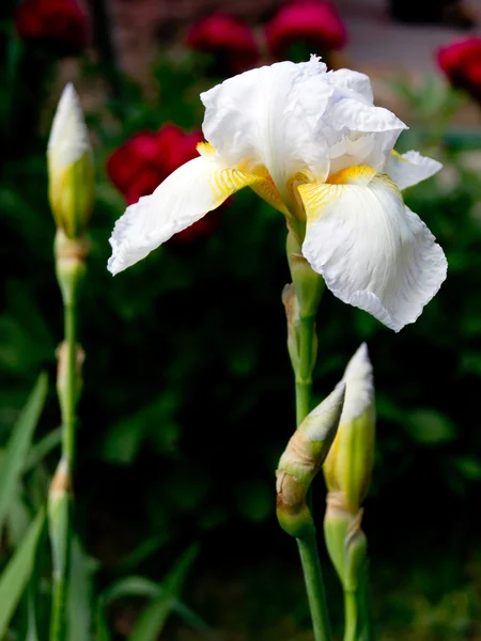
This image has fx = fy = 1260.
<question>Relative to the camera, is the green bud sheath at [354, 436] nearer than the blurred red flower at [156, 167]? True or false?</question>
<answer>True.</answer>
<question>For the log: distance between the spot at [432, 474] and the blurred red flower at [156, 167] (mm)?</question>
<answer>408 mm.</answer>
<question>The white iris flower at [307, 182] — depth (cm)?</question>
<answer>41.2 cm.</answer>
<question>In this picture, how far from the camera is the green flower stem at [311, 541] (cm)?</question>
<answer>41.8 cm.</answer>
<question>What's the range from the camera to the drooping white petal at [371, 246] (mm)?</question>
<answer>376 mm.</answer>
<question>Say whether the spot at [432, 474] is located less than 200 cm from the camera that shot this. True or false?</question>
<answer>True.</answer>
